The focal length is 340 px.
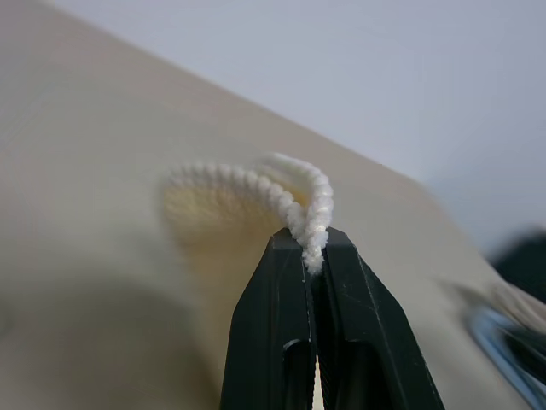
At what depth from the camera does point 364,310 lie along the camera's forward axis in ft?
0.20

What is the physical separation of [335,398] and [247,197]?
63 mm

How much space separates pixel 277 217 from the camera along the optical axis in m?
0.09

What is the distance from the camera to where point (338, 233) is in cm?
8.1

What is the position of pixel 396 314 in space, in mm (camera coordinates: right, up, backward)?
(23, -20, -63)

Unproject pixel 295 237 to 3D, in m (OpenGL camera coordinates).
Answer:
(0.005, -0.007, -0.080)

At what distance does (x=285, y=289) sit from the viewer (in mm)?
65

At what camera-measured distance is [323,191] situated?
9.4 centimetres

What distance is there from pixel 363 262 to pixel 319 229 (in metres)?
0.01

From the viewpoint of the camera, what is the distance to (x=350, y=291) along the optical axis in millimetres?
65

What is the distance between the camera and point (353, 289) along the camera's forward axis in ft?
0.22

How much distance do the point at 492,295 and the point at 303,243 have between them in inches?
22.25

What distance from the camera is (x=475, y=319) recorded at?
0.46m

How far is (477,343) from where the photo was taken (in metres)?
0.45

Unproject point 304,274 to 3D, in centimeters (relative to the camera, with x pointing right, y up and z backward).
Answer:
(0.6, -1.4, -6.8)

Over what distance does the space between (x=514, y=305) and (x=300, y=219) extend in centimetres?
52.9

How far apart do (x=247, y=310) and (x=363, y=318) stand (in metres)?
0.02

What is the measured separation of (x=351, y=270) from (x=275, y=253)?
16 millimetres
